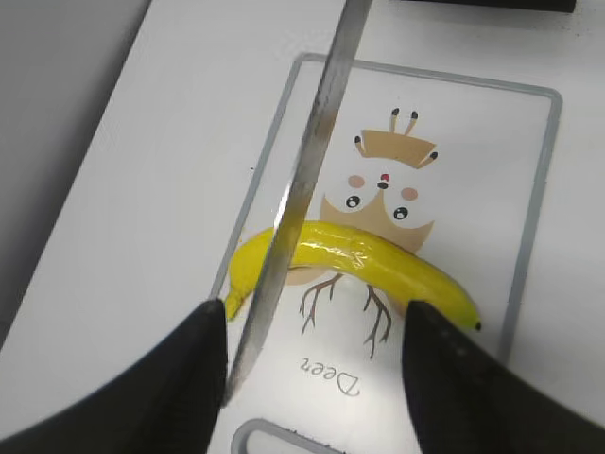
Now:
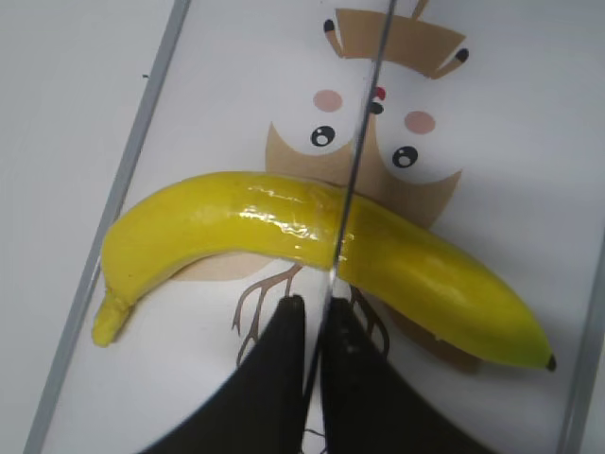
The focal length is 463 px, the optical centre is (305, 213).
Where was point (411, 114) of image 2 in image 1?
[405, 189]
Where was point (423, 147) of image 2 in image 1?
[411, 207]
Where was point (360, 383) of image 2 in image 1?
on the gripper
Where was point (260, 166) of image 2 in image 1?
[316, 217]
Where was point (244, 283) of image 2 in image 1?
[306, 286]
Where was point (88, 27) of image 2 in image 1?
[221, 141]
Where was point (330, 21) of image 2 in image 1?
[358, 137]
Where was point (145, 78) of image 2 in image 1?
[251, 169]
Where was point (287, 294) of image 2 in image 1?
[331, 292]
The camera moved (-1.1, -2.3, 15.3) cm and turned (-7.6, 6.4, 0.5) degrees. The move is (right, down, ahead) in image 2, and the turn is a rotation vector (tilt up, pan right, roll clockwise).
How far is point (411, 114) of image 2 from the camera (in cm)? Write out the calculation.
Match in image 1: (405, 189)
Lens distortion: small
Corrected for the turn = (405, 189) rotated by (7.6, -6.4, -0.5) degrees = (353, 127)
Parallax in x = 353 - 411 = -58 px
Pixels from centre = 353 - 305 = 48 px
Depth = (focal length * move right - pixels from centre * move ahead) / parallax = (463 * (-1.1) - 48 * 15.3) / (-58) = (-509.3 - 734.4) / (-58) = -1243.7 / (-58) = 21.4 cm
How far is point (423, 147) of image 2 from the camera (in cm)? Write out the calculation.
Match in image 1: (411, 207)
Lens distortion: small
Corrected for the turn = (411, 207) rotated by (7.6, -6.4, -0.5) degrees = (358, 145)
Parallax in x = 358 - 423 = -65 px
Pixels from centre = 358 - 305 = 53 px
Depth = (focal length * move right - pixels from centre * move ahead) / parallax = (463 * (-1.1) - 53 * 15.3) / (-65) = (-509.3 - 810.9) / (-65) = -1320.2 / (-65) = 20.3 cm
